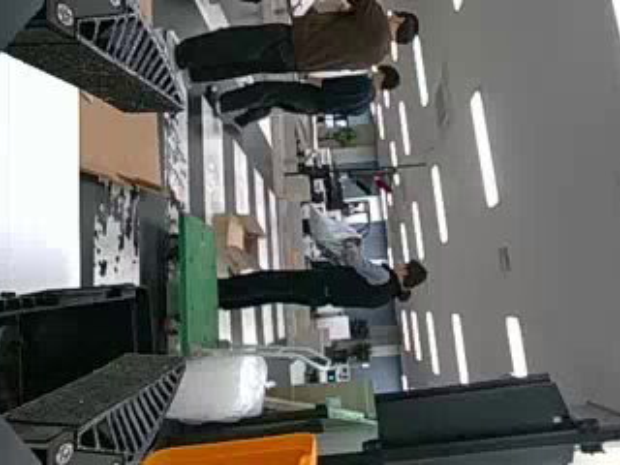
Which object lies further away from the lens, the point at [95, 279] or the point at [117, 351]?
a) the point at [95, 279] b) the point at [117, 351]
a) the point at [95, 279]
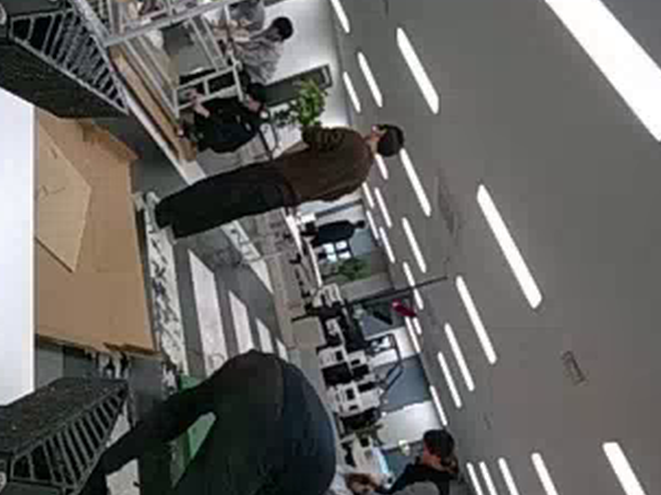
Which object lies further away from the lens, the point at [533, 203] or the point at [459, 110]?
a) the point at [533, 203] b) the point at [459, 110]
b) the point at [459, 110]
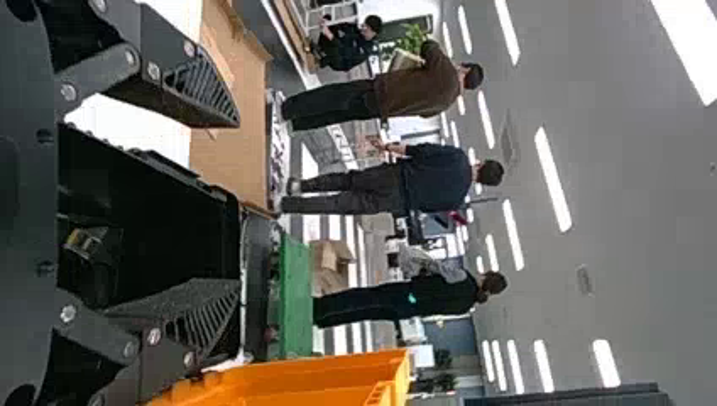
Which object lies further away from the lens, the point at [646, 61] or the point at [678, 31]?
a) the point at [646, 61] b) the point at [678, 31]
a) the point at [646, 61]
